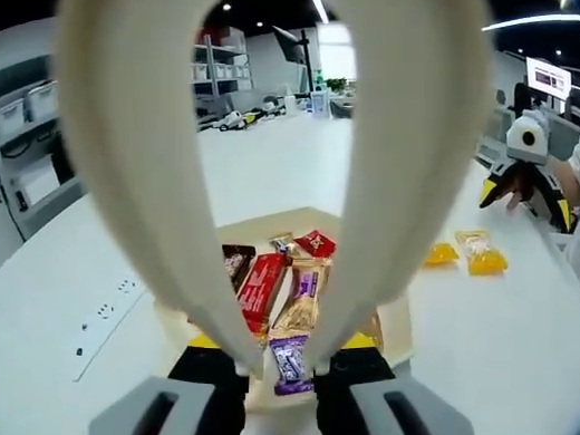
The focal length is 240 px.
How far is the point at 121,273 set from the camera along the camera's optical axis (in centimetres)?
23.4

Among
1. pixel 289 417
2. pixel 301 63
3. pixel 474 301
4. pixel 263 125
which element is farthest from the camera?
pixel 301 63

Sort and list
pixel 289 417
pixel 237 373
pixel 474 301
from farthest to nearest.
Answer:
pixel 474 301
pixel 289 417
pixel 237 373

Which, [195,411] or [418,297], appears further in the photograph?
[418,297]

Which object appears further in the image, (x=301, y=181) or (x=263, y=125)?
(x=263, y=125)

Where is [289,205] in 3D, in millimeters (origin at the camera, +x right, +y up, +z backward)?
(-1, 17, -341)

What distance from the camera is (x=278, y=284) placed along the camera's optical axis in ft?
0.636

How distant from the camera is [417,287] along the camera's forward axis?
0.189m

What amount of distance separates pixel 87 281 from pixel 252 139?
26.31 inches

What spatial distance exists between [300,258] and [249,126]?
96.1 cm

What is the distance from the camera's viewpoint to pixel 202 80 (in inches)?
103.88

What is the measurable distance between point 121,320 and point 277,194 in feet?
0.939

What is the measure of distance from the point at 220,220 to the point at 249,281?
156 millimetres

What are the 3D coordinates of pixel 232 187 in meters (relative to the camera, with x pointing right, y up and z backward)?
(-0.105, 0.055, -0.422)

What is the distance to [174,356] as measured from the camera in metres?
0.147

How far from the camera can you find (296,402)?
4.51 inches

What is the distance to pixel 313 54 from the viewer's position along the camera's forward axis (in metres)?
3.789

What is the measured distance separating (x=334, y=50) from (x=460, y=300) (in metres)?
4.895

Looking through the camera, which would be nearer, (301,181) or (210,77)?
(301,181)

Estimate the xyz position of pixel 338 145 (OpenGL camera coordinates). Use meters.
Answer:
(0.132, 0.194, -0.608)

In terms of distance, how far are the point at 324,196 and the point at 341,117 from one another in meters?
0.851

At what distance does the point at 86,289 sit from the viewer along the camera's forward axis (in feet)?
0.681

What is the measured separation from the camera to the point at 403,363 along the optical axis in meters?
0.130
